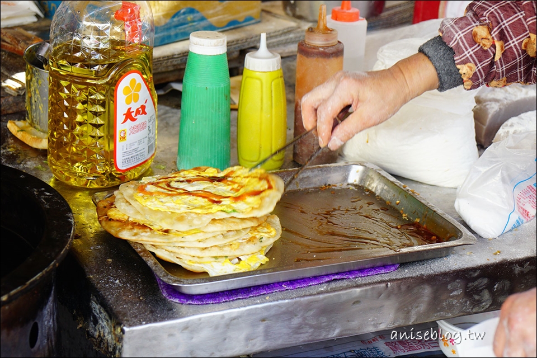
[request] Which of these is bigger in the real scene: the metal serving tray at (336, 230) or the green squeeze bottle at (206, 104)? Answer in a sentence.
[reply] In reality, between the metal serving tray at (336, 230) and the green squeeze bottle at (206, 104), the bigger object is the metal serving tray.
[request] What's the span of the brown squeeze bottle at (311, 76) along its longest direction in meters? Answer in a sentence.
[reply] The longest side of the brown squeeze bottle at (311, 76) is approximately 0.25m.
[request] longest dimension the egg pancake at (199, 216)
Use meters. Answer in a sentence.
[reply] Along its longest axis, the egg pancake at (199, 216) measures 0.23m.
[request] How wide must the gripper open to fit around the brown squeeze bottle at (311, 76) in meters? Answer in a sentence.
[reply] The width across the brown squeeze bottle at (311, 76) works out to 0.07m.
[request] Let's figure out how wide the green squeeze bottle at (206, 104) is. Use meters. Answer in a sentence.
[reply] The green squeeze bottle at (206, 104) measures 0.07m across.
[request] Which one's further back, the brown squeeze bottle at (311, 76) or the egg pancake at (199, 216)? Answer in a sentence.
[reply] Out of the brown squeeze bottle at (311, 76) and the egg pancake at (199, 216), the one further from the camera is the brown squeeze bottle.
